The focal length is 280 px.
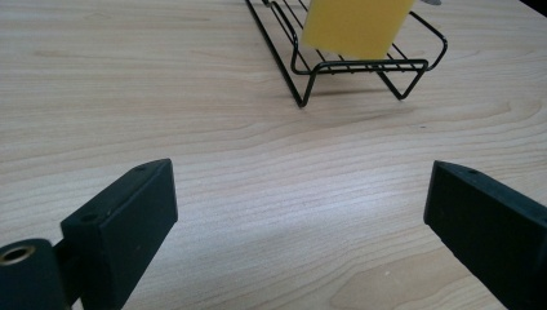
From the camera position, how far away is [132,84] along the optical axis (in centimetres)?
21.5

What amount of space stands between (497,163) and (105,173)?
11.98 inches

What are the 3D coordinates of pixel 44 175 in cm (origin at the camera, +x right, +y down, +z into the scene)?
(-13.2, 1.1, 15.9)

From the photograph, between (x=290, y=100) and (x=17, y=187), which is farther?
(x=290, y=100)

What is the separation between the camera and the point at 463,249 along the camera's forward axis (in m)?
0.078

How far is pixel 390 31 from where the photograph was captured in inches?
8.25

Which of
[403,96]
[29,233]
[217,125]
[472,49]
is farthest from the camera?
[472,49]

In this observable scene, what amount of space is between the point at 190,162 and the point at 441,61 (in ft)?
1.053

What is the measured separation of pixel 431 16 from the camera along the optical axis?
0.416 meters

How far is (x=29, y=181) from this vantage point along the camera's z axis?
156 mm

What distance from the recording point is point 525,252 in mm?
62

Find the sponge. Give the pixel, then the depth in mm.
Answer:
[356,26], 210 mm

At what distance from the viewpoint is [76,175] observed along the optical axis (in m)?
0.163

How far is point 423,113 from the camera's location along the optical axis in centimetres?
26.5

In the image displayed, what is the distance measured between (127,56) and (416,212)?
0.257 meters

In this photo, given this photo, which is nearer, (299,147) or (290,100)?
(299,147)

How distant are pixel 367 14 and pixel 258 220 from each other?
0.539ft

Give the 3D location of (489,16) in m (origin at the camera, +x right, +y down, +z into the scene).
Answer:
(0.361, -0.232, 0.465)
